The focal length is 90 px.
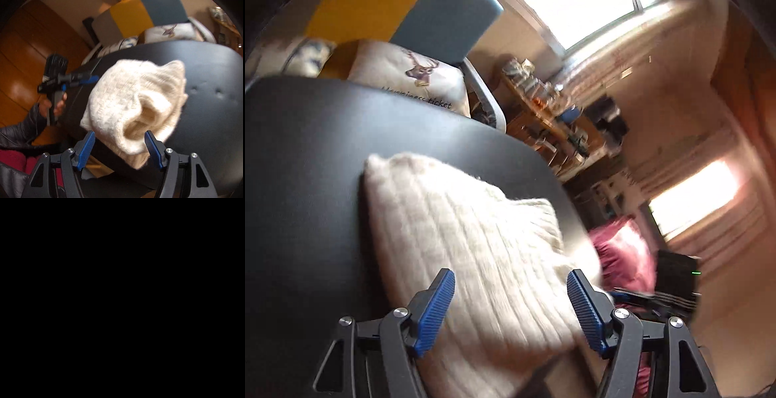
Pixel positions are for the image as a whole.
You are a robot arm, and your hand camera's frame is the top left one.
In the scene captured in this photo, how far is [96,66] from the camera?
2.164 feet

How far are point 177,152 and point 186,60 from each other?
324 mm

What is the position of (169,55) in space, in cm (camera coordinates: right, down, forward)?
(21.5, -22.0, 31.8)

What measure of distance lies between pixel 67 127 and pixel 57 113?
0.975 ft

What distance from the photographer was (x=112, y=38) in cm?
99.7

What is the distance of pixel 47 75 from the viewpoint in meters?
0.19

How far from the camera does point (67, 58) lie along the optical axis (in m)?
1.19

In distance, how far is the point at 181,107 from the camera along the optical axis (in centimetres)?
21.2

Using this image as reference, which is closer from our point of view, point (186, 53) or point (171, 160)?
point (171, 160)

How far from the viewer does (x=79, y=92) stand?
1.923 feet

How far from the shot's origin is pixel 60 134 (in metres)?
1.30

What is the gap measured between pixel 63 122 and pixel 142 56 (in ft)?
2.03

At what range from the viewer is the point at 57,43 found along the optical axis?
982 millimetres

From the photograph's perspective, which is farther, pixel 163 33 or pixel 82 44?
pixel 82 44

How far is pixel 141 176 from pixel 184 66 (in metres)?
0.38

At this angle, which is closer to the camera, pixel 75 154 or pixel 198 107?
pixel 75 154

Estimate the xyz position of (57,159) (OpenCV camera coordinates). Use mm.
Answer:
(-58, 51, 62)
